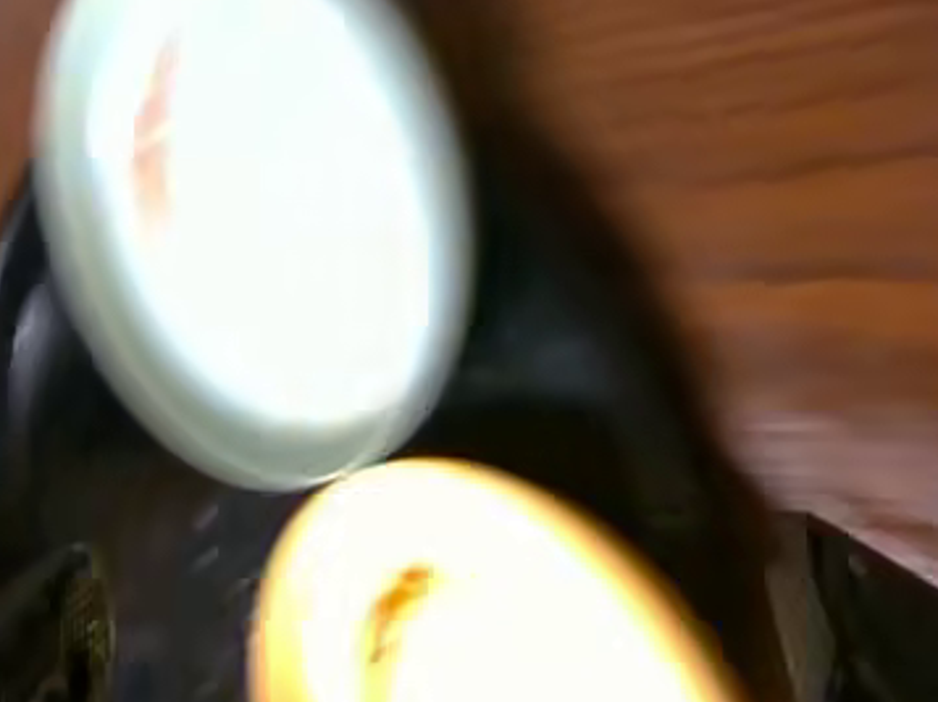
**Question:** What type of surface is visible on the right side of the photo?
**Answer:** Reddish-brown wood grain

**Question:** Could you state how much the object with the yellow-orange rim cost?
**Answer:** Its price cannot be determined from the photo.

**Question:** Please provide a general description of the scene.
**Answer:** Two bright, rounded, plate-like objects, one with a pale mint rim and one with a yellow-orange rim, are seen against a dark area. Reddish-brown wood grain is visible to the right, and dark gripper parts appear at the lower corners. The image is blurry, and the two rounded objects are heavily overexposed.

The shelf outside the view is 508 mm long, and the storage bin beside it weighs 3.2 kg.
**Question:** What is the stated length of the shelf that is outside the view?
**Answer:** The stated length of the shelf is 508 mm.

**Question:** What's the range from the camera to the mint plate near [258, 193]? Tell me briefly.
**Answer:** Somewhere near 11.1 inches.

